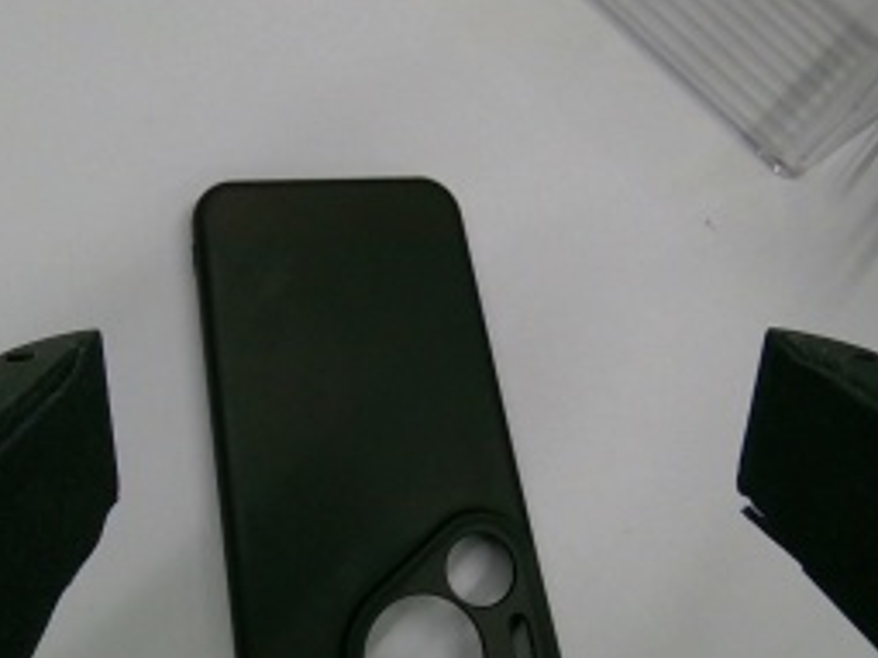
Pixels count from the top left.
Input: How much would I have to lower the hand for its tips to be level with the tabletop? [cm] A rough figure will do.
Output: I'd estimate 9 cm.
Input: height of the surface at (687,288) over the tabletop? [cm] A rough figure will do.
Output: It's 0 cm up.
